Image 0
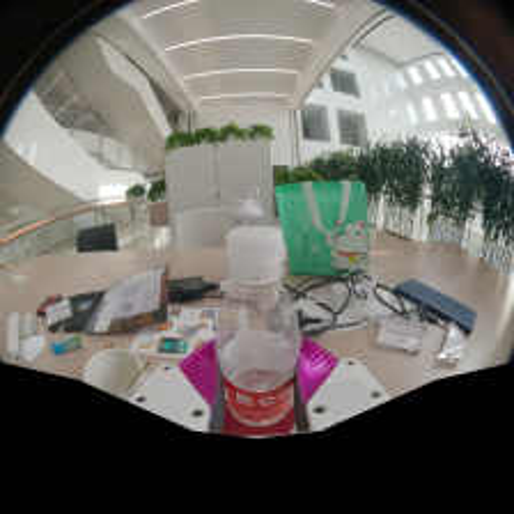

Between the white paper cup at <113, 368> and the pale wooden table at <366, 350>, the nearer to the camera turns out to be the white paper cup.
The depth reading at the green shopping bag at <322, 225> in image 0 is 0.5 m.
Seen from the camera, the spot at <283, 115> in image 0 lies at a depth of 5.2 m.
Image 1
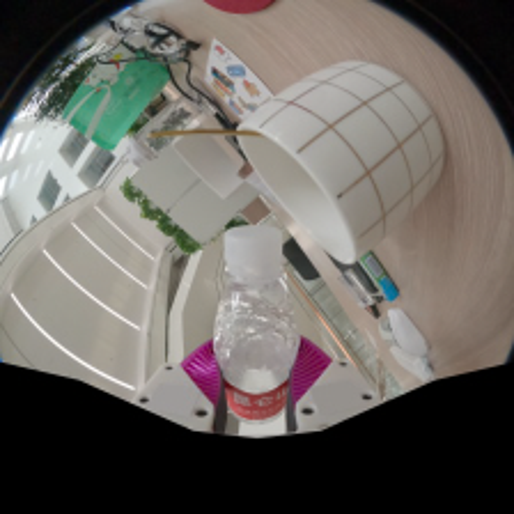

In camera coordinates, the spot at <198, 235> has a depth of 2.8 m.
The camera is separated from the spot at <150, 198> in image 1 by 2.4 m.
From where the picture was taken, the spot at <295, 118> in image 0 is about 5.1 m away.
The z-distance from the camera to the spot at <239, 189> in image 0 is 2.7 m.
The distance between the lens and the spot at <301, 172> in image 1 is 0.1 m.
